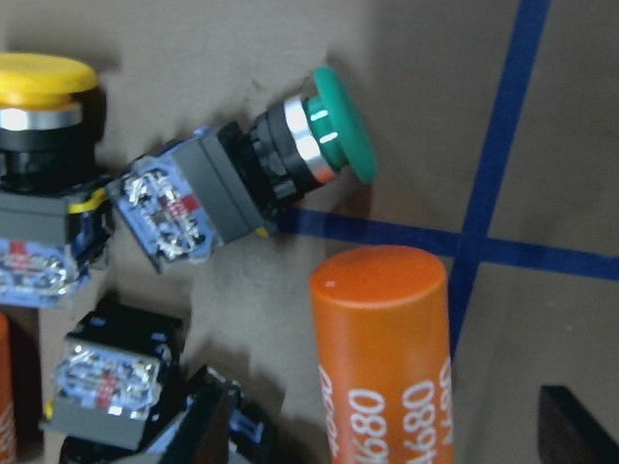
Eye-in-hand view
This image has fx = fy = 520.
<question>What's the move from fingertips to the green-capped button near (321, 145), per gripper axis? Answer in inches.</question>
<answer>0.7 inches to the left, 3.0 inches up and 0.4 inches back to reach the green-capped button near (321, 145).</answer>
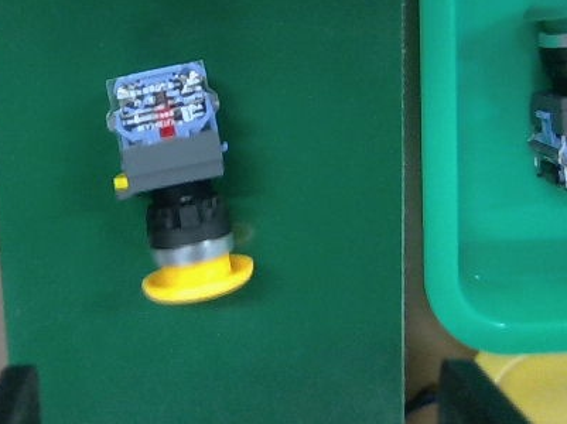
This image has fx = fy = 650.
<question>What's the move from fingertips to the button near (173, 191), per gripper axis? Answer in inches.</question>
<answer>0.7 inches to the left, 1.5 inches up and 2.2 inches forward to reach the button near (173, 191).</answer>
